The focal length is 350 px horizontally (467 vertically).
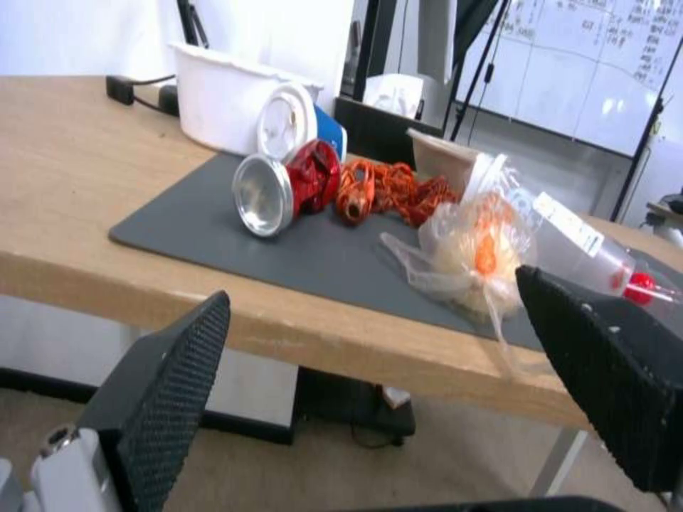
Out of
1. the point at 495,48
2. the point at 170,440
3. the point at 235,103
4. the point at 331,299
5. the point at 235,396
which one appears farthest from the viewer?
the point at 495,48

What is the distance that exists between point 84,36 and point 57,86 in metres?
0.276

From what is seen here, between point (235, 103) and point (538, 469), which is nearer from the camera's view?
point (235, 103)

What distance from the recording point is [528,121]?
243.9cm

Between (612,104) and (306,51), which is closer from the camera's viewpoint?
(306,51)

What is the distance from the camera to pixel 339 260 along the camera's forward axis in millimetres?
284

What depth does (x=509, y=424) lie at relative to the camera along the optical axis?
1390 mm

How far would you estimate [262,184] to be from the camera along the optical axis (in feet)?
0.868

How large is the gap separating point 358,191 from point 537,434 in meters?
1.412

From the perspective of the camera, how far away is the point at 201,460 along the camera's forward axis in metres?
0.957

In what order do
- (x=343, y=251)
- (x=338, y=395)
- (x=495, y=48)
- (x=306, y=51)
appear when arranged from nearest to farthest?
(x=343, y=251), (x=306, y=51), (x=338, y=395), (x=495, y=48)

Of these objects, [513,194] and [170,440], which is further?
[513,194]

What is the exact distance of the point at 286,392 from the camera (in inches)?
39.87

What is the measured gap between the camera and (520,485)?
116.4 cm

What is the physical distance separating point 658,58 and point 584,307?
10.565ft

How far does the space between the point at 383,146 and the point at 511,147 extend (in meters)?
2.575

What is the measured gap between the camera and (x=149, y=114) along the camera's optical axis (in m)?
0.534

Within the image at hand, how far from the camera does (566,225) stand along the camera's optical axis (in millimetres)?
292

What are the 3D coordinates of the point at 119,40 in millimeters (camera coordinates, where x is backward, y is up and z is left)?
(-725, 358, 471)

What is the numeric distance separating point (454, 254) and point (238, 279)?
0.160m

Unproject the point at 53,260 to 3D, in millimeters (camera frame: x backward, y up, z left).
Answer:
(-193, 2, 162)

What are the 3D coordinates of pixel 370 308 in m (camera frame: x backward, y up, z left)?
(-0.238, -0.023, -0.020)
